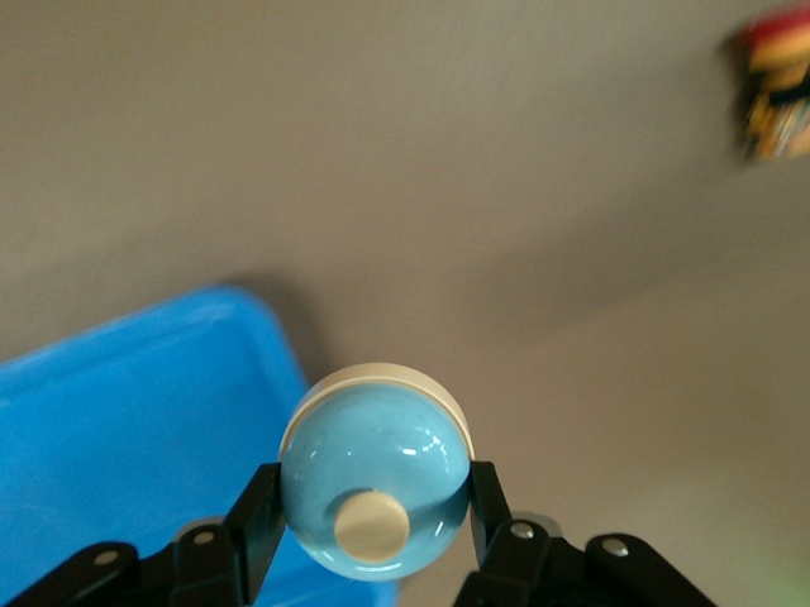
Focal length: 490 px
- How much is the width of the tan button @ (372, 525)?
- That'd be about 20 millimetres.
- Could you estimate how far the tan button @ (372, 525) is from the camera?
- Depth: 129 millimetres.
